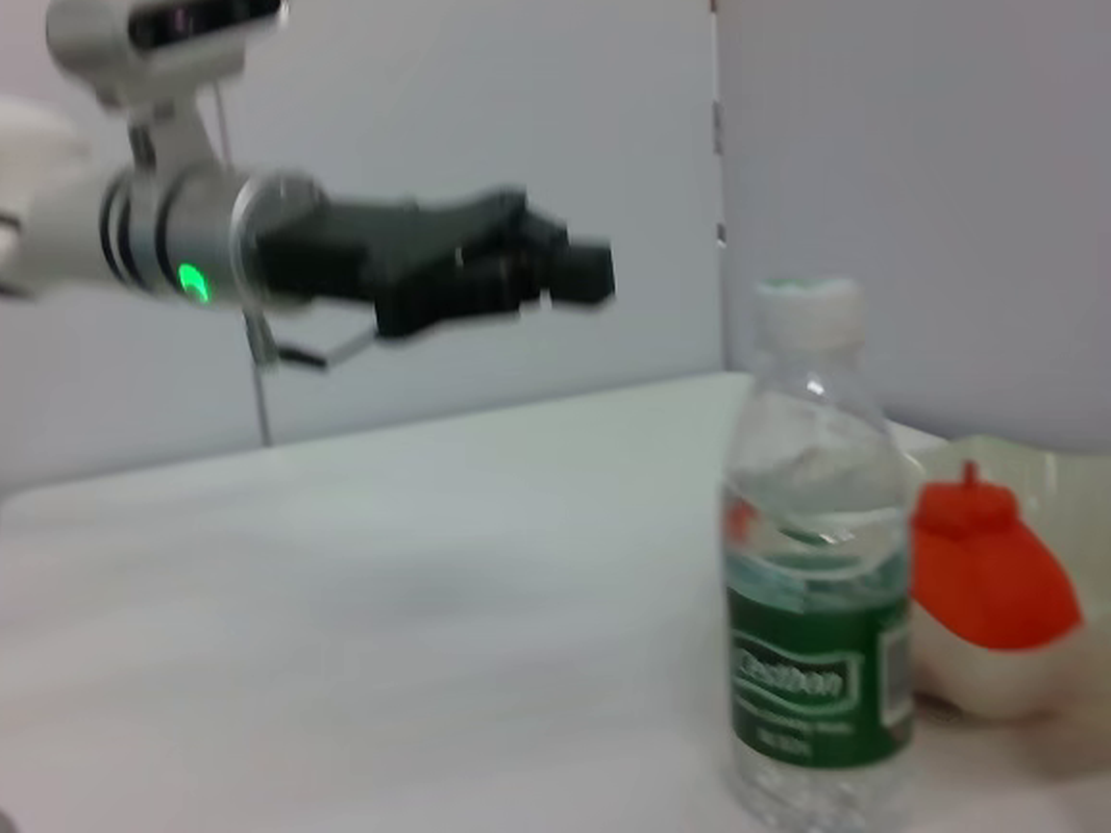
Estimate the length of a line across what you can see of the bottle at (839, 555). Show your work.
Actual size ~ 5.6 cm
Edge pixels: (723, 555), (909, 556)
Size in pixels = sqrt((909 - 723)**2 + (556 - 555)**2) = 186 px
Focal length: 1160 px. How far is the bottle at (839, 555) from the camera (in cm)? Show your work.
Distance = focal length * actual size / size in pixels = 1160 * 5.6 / 186 = 34.9 cm
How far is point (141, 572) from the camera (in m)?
0.647
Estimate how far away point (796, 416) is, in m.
0.358
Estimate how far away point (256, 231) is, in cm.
45.3
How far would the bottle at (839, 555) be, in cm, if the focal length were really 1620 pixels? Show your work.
Distance = focal length * actual size / size in pixels = 1620 * 5.6 / 186 = 48.8 cm
